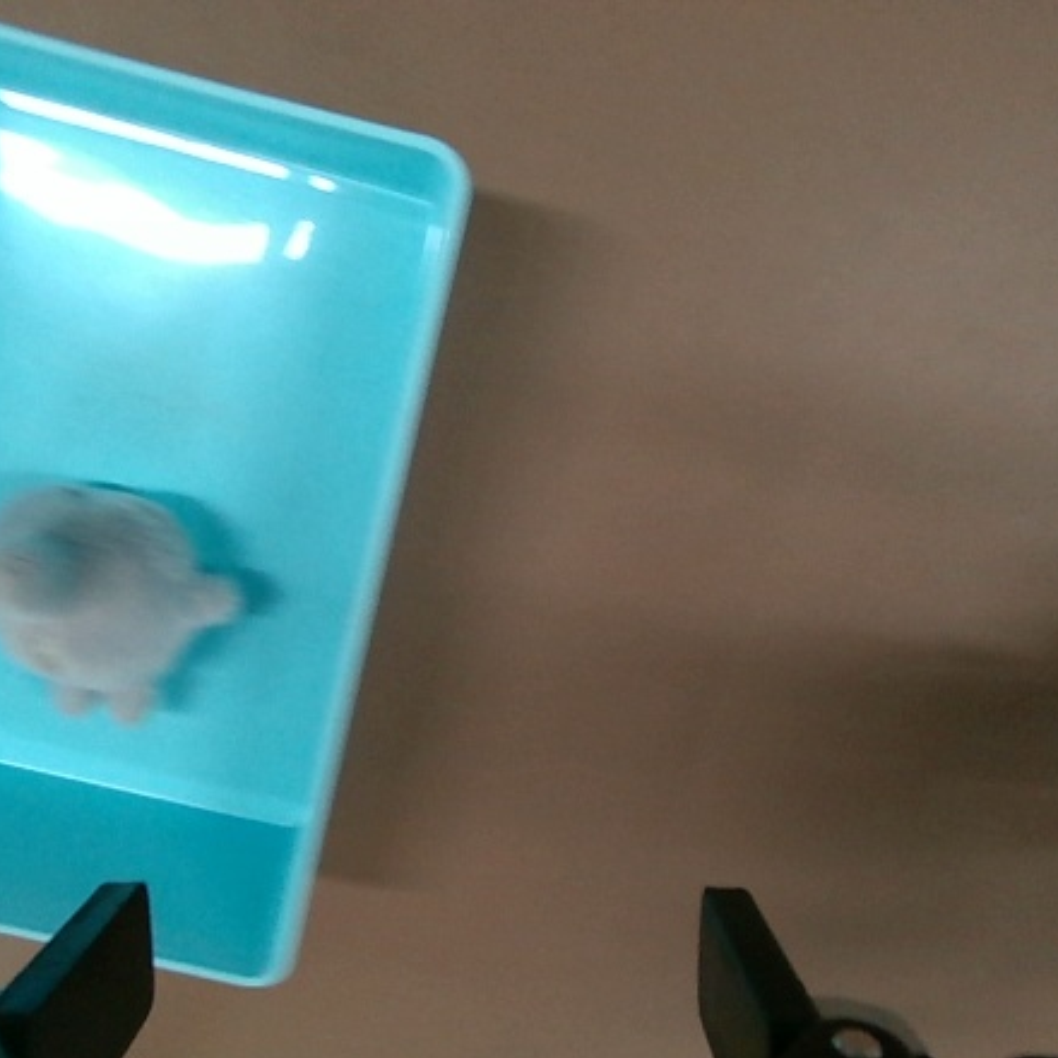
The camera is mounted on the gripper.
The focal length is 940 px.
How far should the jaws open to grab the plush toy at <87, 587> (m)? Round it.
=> It measures about 0.09 metres.
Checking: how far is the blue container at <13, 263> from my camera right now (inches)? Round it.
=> I'd say 15 inches.
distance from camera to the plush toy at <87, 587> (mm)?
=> Somewhere near 355 millimetres.
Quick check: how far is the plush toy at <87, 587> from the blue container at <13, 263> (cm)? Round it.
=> roughly 14 centimetres
